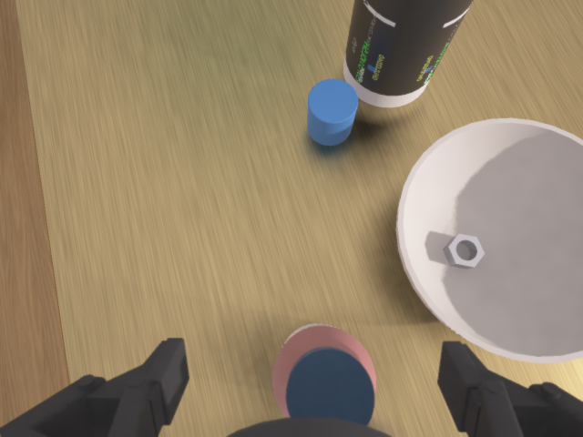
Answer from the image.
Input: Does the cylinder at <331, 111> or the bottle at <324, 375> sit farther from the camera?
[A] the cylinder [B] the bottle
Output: A
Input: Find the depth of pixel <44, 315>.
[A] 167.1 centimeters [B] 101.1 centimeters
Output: B
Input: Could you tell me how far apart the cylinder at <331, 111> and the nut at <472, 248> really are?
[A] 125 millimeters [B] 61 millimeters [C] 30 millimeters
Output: A
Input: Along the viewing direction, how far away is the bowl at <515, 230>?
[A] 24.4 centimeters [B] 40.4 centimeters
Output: A
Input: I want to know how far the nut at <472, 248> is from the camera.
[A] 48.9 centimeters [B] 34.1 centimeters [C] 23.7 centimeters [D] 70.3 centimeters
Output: C
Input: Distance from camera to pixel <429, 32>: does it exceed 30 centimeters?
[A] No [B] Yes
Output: A
